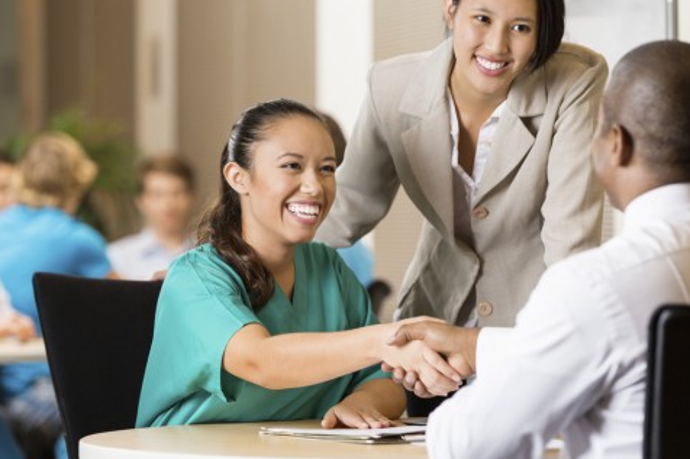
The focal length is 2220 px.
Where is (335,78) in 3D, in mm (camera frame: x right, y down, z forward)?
(-41, -651, 9568)

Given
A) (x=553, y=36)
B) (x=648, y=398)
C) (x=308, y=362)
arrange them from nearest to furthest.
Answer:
(x=648, y=398) < (x=308, y=362) < (x=553, y=36)

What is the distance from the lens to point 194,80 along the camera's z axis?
1291 cm

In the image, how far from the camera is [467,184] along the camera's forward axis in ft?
14.8

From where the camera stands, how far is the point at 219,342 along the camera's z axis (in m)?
3.57

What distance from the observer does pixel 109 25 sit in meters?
14.8

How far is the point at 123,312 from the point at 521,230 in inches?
32.2

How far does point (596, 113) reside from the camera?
4331 millimetres

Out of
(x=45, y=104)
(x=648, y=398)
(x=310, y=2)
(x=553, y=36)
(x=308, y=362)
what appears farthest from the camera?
(x=45, y=104)

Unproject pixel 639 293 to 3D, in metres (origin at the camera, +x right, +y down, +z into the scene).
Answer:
(0.35, 0.08, 2.62)

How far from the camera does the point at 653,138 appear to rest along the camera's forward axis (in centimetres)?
277

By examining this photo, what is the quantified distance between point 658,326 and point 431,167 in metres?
2.12

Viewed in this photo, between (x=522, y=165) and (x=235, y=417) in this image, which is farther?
(x=522, y=165)

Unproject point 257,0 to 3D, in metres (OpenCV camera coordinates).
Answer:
(-0.46, -1.20, 11.61)

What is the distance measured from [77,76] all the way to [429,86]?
11537mm

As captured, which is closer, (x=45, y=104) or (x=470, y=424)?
(x=470, y=424)

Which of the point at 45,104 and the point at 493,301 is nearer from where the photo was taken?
the point at 493,301

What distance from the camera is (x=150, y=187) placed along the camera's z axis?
1026 centimetres

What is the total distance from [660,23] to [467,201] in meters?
1.11

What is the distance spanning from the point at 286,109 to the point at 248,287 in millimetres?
369

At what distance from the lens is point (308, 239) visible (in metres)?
3.89

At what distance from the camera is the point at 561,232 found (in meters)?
4.14

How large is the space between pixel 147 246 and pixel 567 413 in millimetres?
7825
